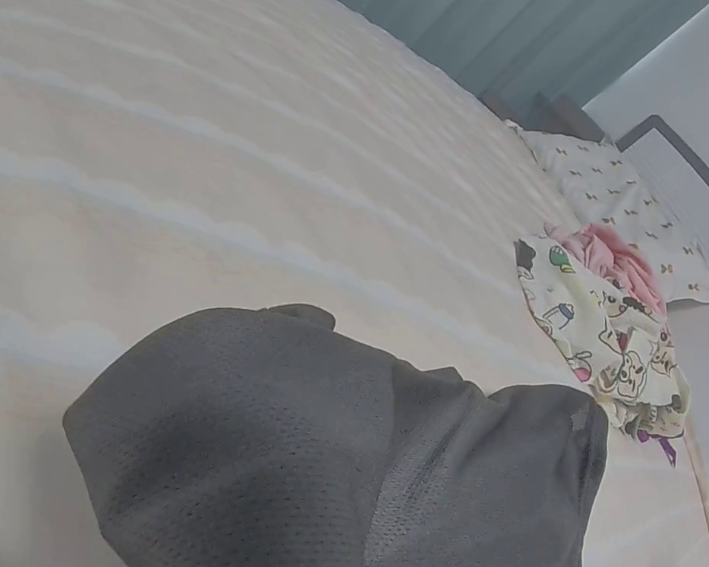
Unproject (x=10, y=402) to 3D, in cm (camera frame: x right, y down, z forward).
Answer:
(-9.3, 2.8, 7.8)

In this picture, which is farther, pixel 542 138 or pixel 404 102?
pixel 542 138

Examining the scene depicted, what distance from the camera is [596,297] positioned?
0.438 m

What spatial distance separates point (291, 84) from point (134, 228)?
0.821 ft

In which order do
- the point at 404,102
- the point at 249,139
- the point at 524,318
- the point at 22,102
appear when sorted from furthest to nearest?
the point at 404,102 > the point at 524,318 > the point at 249,139 > the point at 22,102

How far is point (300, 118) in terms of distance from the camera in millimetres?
302

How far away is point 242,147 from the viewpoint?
0.227 metres

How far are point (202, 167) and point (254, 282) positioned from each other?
0.074m

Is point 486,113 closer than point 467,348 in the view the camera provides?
No

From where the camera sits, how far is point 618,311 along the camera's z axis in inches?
17.42

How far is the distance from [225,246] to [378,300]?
88 mm

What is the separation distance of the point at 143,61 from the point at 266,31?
0.751ft

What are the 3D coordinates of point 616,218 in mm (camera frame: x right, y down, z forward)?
(717, -204, 1039)

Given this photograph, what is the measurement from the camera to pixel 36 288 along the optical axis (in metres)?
0.103

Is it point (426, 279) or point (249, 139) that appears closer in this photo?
point (249, 139)

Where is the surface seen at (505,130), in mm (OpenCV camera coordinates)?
(460, -469, 1196)

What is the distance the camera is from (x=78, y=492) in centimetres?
7.7

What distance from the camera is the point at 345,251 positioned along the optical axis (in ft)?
0.741

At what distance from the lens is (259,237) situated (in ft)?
0.612

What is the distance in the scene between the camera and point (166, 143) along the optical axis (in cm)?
18.7

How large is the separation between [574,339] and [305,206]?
12.40 inches

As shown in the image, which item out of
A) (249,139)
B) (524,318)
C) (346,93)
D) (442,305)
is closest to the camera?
(249,139)

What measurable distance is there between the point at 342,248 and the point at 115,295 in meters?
0.131
